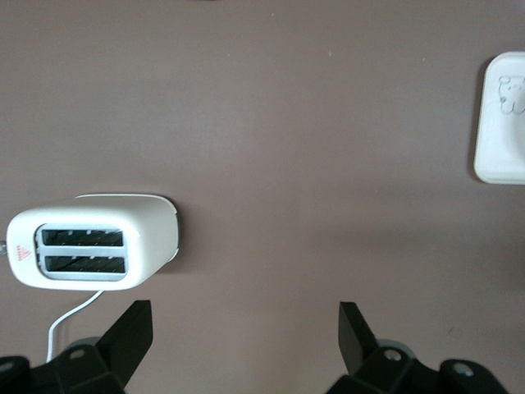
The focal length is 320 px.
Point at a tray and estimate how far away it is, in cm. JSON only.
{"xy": [500, 123], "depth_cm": 55.3}
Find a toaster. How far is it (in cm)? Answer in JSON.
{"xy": [90, 250], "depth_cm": 47.6}
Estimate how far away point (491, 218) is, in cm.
57.8
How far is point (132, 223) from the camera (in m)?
0.456
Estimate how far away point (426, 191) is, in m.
0.578
